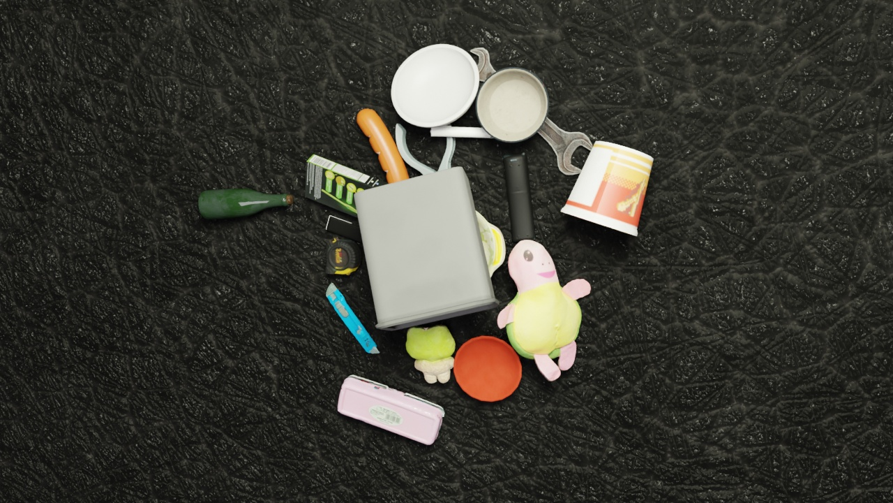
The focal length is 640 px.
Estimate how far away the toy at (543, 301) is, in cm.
107.9
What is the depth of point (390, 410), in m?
1.187
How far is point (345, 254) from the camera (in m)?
1.150
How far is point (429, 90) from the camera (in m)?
1.038
